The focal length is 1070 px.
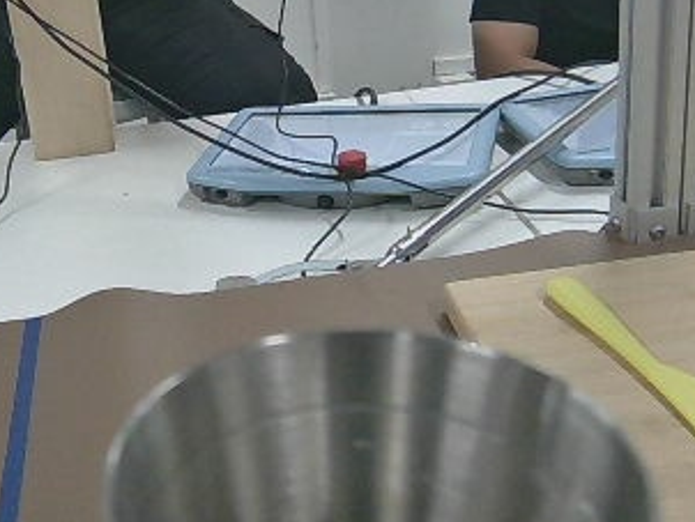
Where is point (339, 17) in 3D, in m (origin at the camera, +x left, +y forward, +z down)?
(0.019, 2.552, -0.588)

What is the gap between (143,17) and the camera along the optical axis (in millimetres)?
1506

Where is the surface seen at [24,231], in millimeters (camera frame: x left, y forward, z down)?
(315, 1022, -29)

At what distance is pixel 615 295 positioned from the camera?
58.9 centimetres

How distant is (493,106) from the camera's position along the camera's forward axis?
3.794ft

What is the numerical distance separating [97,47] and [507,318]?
77.5 cm

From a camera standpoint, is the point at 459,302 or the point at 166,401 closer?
the point at 166,401

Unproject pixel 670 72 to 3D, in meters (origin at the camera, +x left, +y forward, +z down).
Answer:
(-0.186, 0.628, -0.109)

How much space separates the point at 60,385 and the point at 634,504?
40.6cm

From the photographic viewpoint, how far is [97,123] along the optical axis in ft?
3.951

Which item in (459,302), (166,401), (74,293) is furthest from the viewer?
(74,293)

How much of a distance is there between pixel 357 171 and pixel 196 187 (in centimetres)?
16.9

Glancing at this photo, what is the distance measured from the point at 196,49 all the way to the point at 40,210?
460 mm

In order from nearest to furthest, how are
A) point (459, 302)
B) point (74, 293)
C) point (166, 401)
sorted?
1. point (166, 401)
2. point (459, 302)
3. point (74, 293)

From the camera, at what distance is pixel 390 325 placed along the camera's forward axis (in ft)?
1.994

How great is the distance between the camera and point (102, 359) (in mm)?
590

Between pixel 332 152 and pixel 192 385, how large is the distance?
2.736 ft

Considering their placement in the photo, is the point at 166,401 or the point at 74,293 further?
the point at 74,293

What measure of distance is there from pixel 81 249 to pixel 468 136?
15.77 inches

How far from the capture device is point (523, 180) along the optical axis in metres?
1.063

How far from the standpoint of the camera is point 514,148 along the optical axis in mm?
1123

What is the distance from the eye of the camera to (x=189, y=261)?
93.8cm
